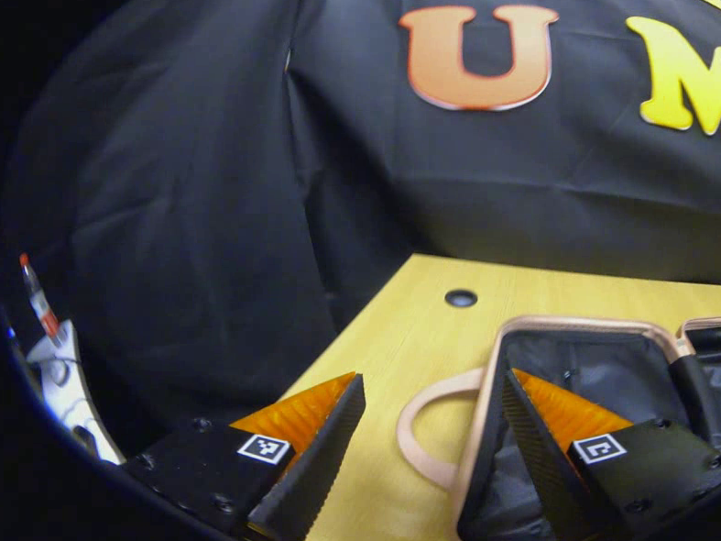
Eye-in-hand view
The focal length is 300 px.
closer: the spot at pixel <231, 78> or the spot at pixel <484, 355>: the spot at pixel <484, 355>
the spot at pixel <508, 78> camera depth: 35.0 cm
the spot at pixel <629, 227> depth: 34.5 cm
